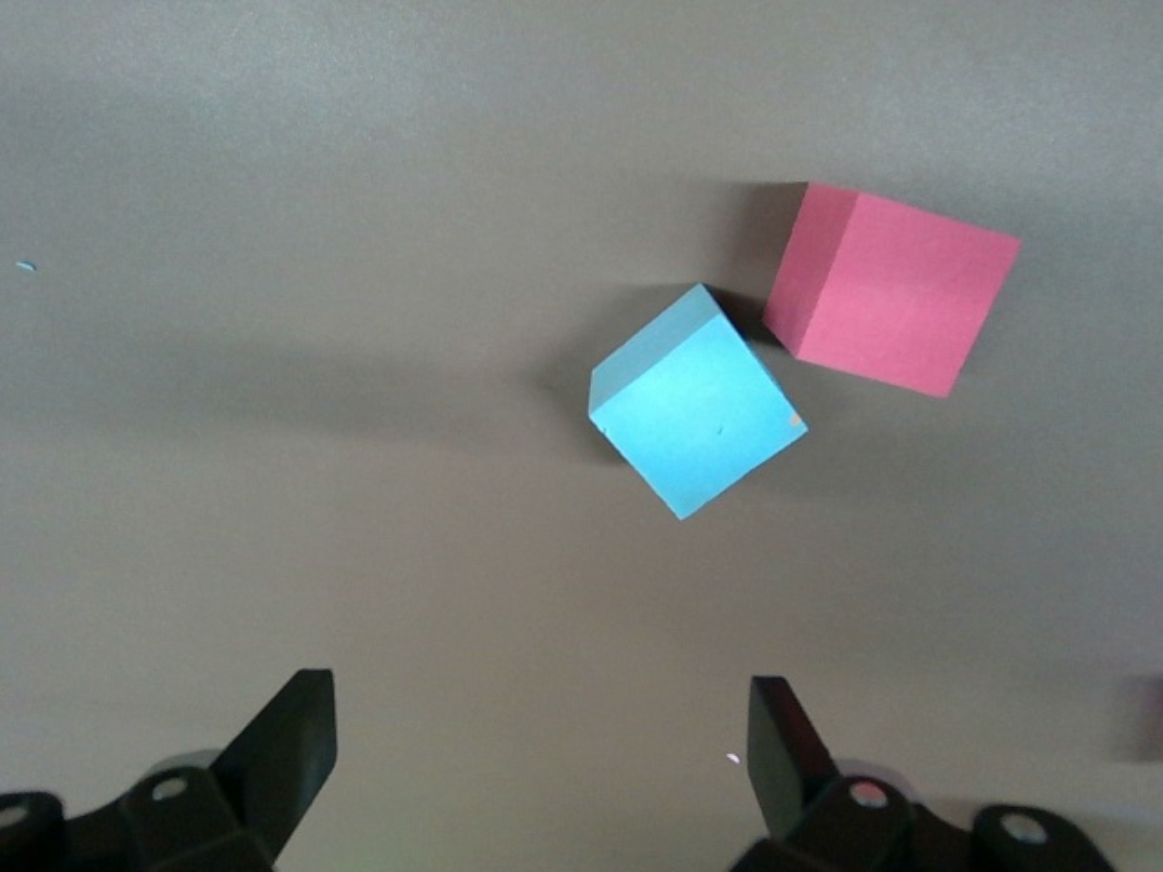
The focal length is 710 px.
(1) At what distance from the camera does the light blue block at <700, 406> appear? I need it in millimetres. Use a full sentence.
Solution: The photo places the light blue block at <700, 406> at a depth of 263 millimeters.
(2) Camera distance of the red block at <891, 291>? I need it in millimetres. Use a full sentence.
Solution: In camera coordinates, the red block at <891, 291> has a depth of 243 millimeters.
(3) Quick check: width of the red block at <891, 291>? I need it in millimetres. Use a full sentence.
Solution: Side to side, the width of the red block at <891, 291> is about 81 millimeters.
